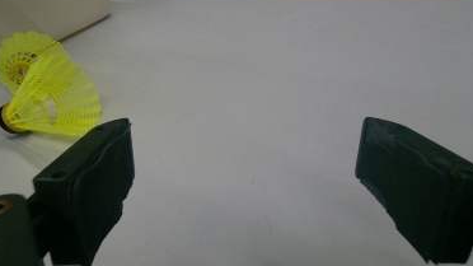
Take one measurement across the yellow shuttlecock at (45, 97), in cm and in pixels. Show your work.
True size ≈ 6.0 cm
Endpoints: (45, 131), (46, 53)
Size in the image = √((46 - 45)² + (131 - 53)²) = 78 px
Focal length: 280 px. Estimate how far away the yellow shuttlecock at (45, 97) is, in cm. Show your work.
Depth = focal length × true size / size in the image = 280 × 6.0 / 78 = 21.5 cm
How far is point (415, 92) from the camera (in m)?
0.206
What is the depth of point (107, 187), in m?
0.073
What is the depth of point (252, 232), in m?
0.141
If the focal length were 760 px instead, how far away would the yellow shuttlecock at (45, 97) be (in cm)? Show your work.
Depth = focal length × true size / size in the image = 760 × 6.0 / 78 = 58.5 cm
